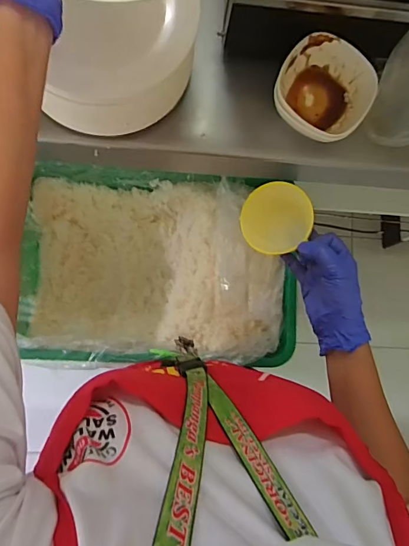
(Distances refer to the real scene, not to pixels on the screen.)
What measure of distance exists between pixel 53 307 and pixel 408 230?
116.5 cm

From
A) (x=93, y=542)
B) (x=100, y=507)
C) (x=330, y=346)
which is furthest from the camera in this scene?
(x=330, y=346)

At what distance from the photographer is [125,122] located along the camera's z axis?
0.595 meters

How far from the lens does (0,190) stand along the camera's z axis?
0.334 metres

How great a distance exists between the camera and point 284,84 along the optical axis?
2.100 feet

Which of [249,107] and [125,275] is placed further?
[125,275]

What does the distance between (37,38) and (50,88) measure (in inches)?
7.36

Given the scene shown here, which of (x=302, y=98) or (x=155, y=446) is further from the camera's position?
(x=302, y=98)

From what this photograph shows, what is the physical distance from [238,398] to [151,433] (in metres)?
0.091

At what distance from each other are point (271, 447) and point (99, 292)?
27.25 inches

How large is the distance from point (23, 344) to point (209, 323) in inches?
12.23

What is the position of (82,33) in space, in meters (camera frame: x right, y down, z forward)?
(-0.146, -0.287, 0.512)

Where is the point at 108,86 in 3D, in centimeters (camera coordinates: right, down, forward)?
(-12.3, -23.9, 54.7)

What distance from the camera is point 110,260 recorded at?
93.2 cm

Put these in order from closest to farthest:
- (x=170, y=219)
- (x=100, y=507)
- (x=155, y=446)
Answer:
(x=100, y=507)
(x=155, y=446)
(x=170, y=219)

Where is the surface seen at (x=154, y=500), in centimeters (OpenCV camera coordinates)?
(-2.8, 12.8, 23.9)

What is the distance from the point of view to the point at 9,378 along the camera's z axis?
263 mm

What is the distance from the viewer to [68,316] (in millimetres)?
911

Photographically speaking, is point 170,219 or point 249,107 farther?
point 170,219

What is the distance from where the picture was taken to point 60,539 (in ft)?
0.677

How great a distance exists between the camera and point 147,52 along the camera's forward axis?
0.539 metres

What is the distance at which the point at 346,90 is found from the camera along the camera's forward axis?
0.650m

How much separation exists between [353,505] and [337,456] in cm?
3.8
